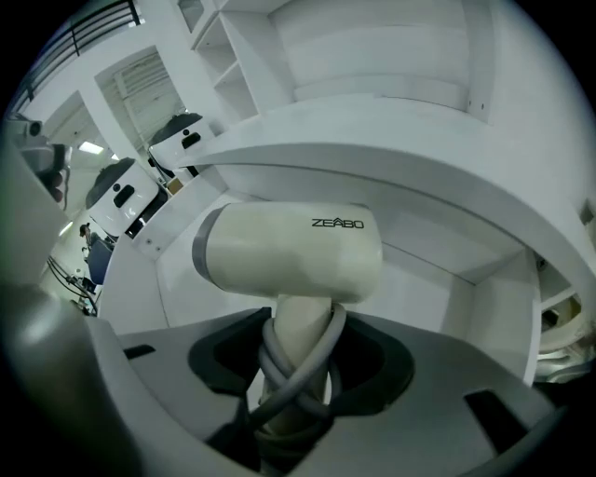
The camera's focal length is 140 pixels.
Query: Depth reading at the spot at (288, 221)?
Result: ~8.0 centimetres
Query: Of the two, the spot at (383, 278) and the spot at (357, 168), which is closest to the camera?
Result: the spot at (357, 168)
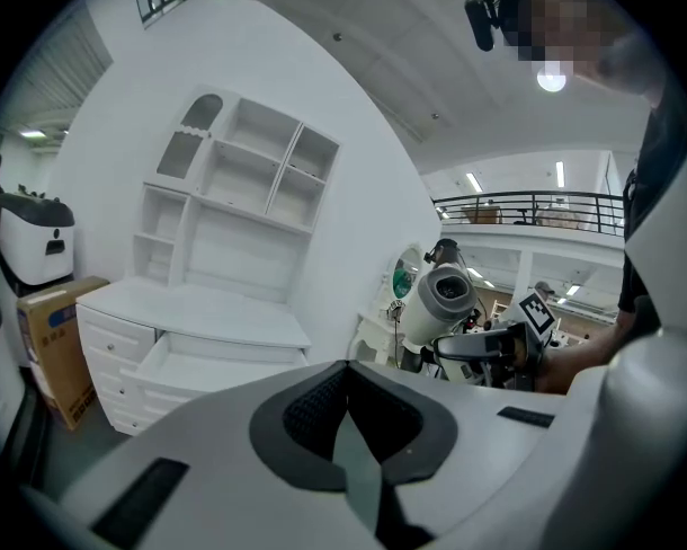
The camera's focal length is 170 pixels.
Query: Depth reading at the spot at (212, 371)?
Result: ~47.7 centimetres
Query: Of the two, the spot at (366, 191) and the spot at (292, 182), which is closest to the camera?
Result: the spot at (292, 182)
